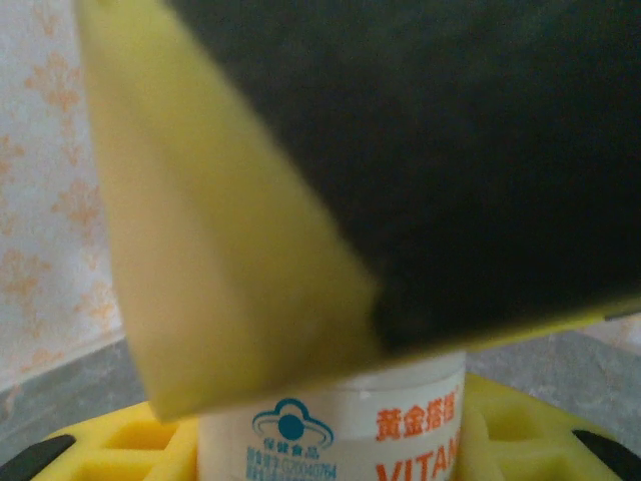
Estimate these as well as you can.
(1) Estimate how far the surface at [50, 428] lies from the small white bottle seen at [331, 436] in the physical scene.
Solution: about 408 millimetres
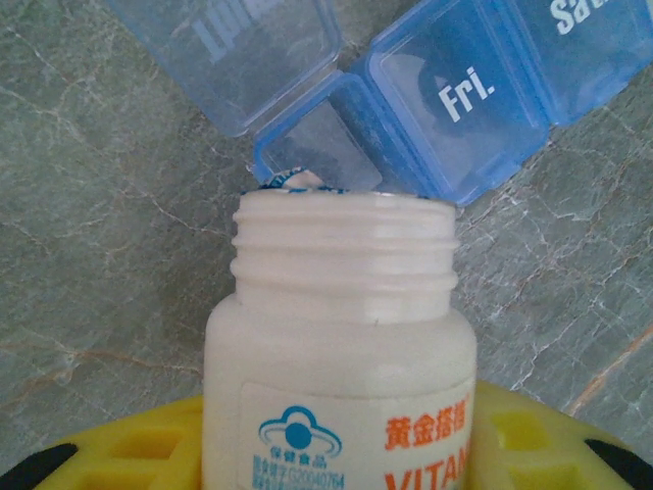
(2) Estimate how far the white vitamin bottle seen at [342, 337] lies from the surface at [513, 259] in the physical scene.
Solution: about 90 millimetres
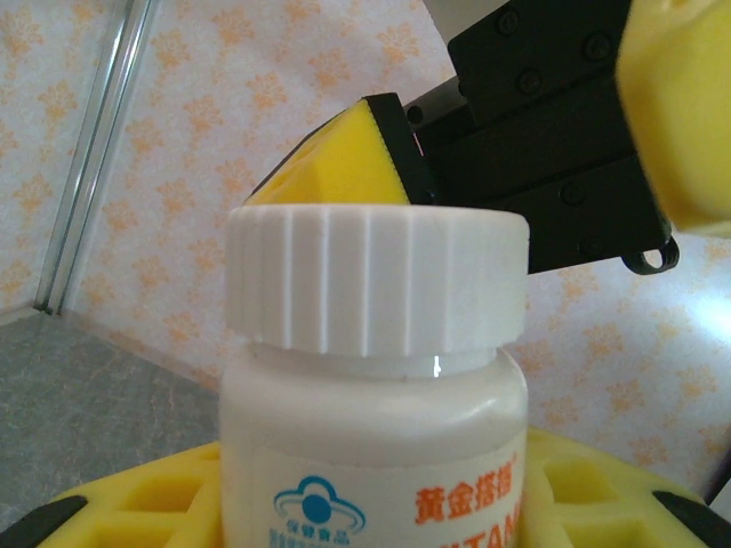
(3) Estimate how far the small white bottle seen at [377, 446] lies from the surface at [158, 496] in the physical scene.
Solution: about 44 millimetres
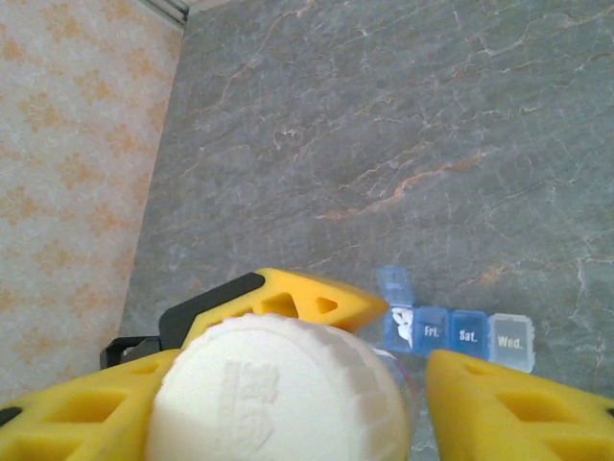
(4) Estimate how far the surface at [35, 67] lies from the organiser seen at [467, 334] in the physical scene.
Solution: about 668 millimetres
